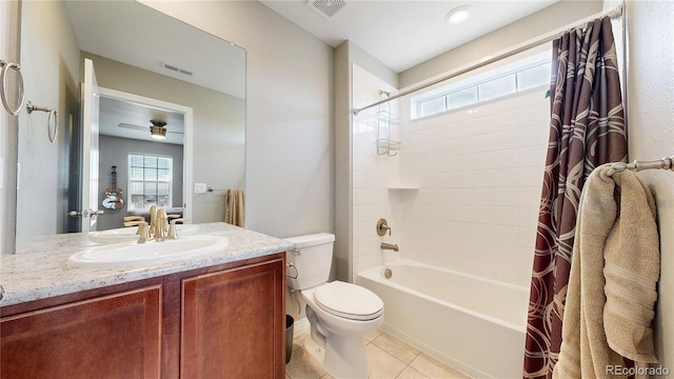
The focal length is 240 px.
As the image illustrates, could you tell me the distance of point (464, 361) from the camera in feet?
4.80

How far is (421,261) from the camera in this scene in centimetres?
241

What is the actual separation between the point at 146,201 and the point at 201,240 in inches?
14.2

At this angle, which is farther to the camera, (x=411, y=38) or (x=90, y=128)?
(x=411, y=38)

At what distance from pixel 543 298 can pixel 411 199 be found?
4.99 ft

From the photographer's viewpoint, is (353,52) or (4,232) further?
(353,52)

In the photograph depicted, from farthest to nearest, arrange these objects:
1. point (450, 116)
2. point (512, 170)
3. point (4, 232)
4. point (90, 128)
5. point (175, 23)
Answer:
1. point (450, 116)
2. point (512, 170)
3. point (175, 23)
4. point (90, 128)
5. point (4, 232)

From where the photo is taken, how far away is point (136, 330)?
79 centimetres

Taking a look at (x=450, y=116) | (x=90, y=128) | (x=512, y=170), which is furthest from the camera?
(x=450, y=116)

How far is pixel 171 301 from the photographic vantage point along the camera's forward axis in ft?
2.81

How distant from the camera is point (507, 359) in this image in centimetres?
131

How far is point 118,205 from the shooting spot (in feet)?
3.88

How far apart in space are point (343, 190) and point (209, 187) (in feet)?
3.50

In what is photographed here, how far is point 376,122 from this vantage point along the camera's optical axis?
2352 millimetres

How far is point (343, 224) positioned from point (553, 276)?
4.54 ft

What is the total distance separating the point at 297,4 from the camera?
1.71 m

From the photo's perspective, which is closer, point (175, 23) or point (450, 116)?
point (175, 23)

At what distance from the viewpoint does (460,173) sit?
2180 millimetres

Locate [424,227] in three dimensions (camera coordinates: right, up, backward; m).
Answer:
(0.89, -0.39, -2.40)

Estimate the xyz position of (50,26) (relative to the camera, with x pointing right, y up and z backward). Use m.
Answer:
(-1.25, 0.71, -1.04)

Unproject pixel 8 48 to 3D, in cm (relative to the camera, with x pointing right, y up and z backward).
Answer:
(-121, 52, -88)

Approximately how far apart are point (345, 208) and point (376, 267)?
2.20 ft

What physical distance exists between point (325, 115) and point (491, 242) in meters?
1.79
